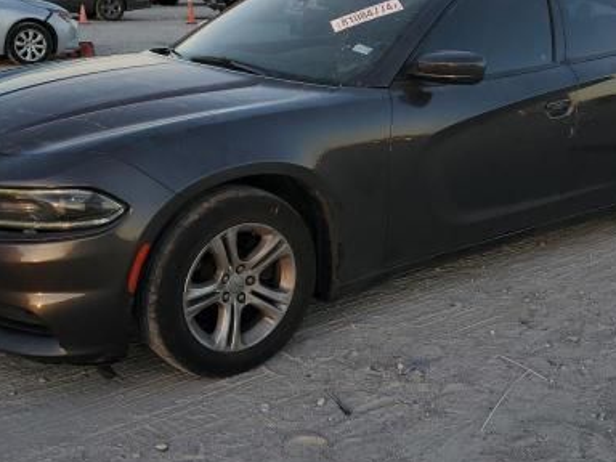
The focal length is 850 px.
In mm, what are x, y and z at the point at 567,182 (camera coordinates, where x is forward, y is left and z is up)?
(4309, -1320, 251)

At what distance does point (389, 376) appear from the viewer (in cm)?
335

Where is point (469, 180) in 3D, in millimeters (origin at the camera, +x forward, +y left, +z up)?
(3804, -726, 229)

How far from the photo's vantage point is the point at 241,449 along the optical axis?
9.34 feet

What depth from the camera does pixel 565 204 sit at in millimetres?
4375

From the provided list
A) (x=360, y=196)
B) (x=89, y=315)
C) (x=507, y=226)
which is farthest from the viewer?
(x=507, y=226)

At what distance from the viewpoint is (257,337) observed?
3.32 metres

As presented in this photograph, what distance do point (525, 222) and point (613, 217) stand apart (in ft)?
5.19

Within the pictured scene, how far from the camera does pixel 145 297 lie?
2.96 meters

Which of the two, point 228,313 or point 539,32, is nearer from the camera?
point 228,313

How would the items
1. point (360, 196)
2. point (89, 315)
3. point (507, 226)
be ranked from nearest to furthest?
point (89, 315) → point (360, 196) → point (507, 226)

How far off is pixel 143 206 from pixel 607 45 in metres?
2.92

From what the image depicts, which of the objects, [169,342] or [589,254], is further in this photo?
[589,254]

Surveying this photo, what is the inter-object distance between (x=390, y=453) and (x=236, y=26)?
2.40m

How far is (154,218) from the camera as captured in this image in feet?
9.38

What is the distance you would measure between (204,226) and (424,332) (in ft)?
4.01

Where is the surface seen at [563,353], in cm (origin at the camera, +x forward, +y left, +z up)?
(359, -107, -51)

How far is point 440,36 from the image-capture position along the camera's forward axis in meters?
3.75

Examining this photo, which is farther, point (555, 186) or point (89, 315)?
point (555, 186)

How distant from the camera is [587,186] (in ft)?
14.7

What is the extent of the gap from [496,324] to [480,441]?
0.98 m

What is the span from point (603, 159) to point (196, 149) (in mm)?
2495

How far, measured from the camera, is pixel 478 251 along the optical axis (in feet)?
13.3
